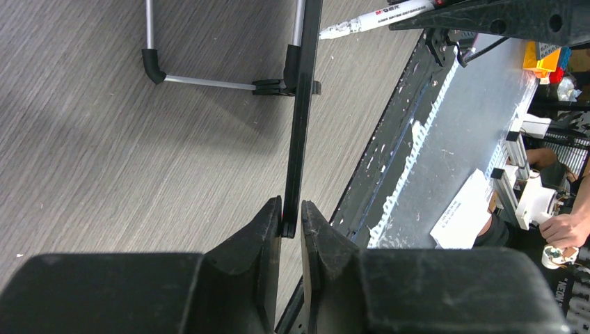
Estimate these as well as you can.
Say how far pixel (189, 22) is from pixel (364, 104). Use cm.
24.7
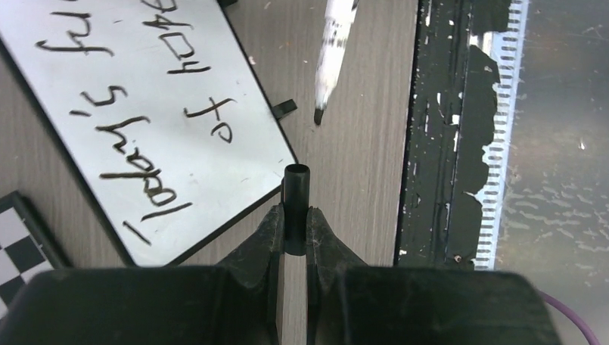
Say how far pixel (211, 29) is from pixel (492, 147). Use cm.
35.7
